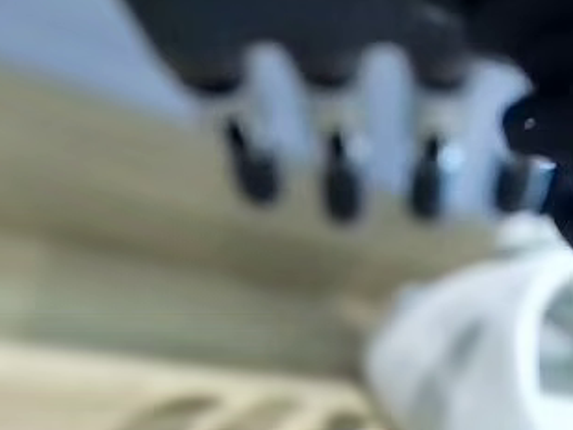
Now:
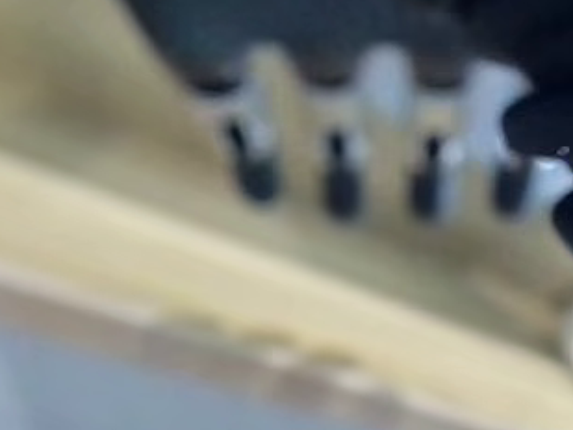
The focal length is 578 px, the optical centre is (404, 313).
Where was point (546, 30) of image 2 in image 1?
on the gripper
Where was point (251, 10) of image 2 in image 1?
on the gripper
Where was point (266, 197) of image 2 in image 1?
on the gripper
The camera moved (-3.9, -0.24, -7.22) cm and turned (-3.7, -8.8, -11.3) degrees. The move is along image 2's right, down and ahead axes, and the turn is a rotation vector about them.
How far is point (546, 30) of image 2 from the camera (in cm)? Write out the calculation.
In image 1: it moves with the camera, so can't triangulate
Depth ≈ 6.5 cm
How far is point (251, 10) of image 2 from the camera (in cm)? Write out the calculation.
In image 1: it moves with the camera, so can't triangulate
Depth ≈ 9.3 cm
